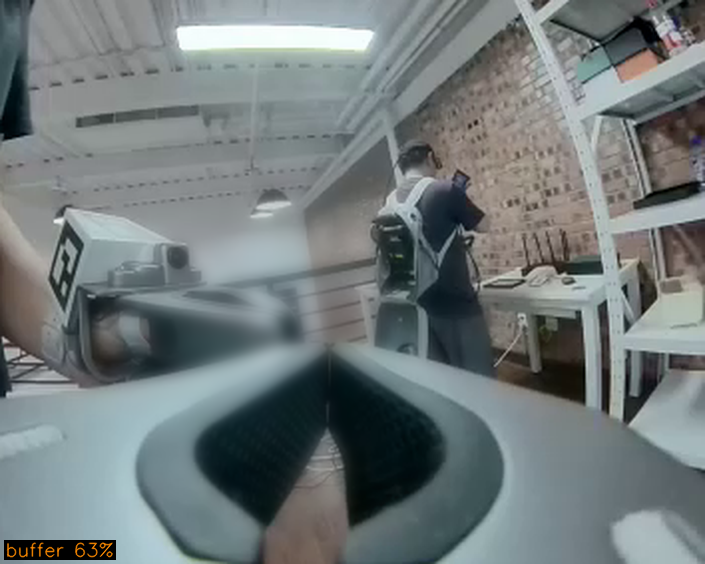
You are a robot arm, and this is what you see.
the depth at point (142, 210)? 4.20 metres
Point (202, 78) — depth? 2.12 metres
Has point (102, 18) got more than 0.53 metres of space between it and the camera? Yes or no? Yes
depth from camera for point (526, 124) 1.61 metres
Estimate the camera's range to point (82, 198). 3.77 metres
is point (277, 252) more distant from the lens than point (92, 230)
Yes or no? Yes
